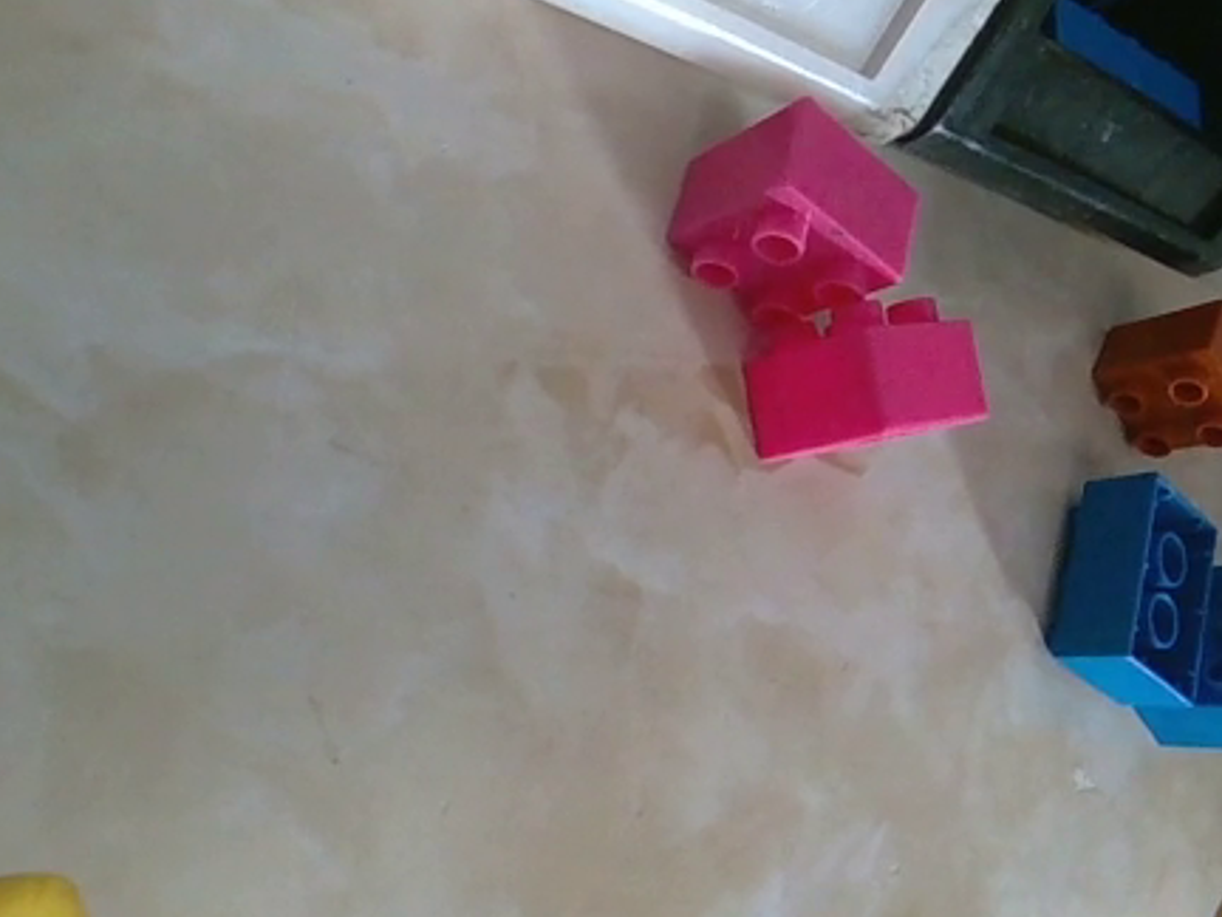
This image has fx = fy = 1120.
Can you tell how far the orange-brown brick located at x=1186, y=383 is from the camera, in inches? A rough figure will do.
11 in
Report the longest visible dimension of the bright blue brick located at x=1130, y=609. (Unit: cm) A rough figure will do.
6 cm
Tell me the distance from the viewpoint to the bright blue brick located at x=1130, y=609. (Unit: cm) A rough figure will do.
25 cm
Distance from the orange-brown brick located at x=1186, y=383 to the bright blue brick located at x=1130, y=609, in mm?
68 mm
